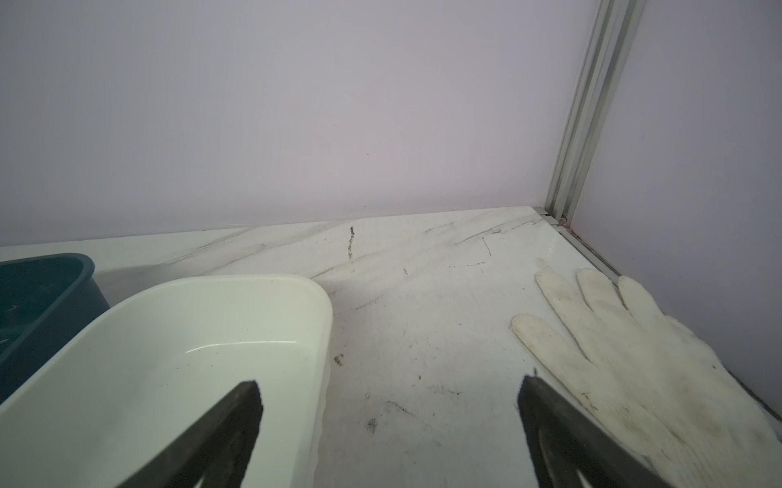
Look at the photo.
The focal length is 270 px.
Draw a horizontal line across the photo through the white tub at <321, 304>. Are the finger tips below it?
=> yes
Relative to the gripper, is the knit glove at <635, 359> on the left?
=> no
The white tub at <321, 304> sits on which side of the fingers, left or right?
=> left
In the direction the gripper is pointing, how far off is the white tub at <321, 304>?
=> 9.0cm
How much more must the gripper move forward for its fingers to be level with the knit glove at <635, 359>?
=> 8.6cm
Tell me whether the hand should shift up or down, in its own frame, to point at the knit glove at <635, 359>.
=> down
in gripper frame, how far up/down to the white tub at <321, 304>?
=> down by 3.9cm
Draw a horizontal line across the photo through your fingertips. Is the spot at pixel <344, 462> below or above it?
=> below
